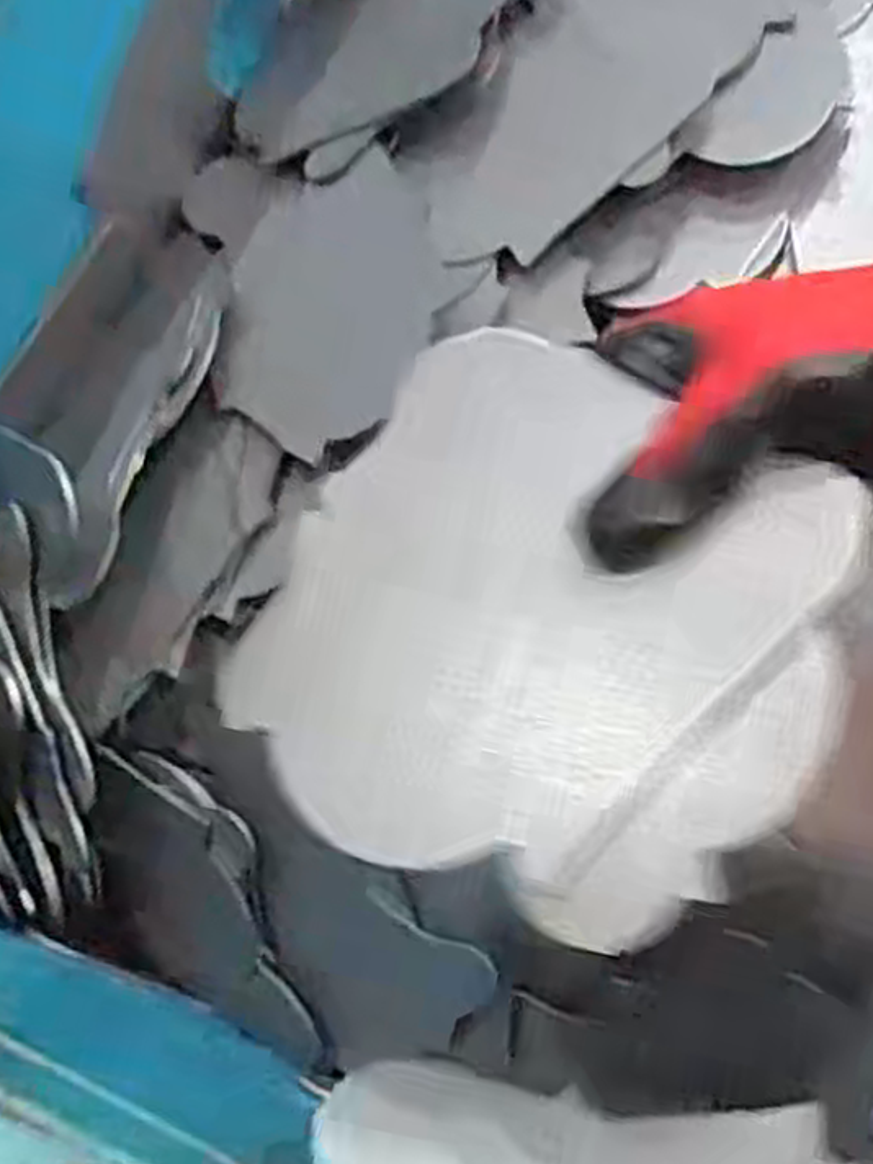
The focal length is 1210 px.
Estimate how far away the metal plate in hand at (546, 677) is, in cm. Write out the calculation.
Edges: (300, 518), (819, 780)
True size ≈ 14.9 cm
Apparent size = √((819 - 300)² + (780 - 518)²) = 581 px
Depth = focal length × true size / apparent size = 1210 × 14.9 / 581 = 31.0 cm
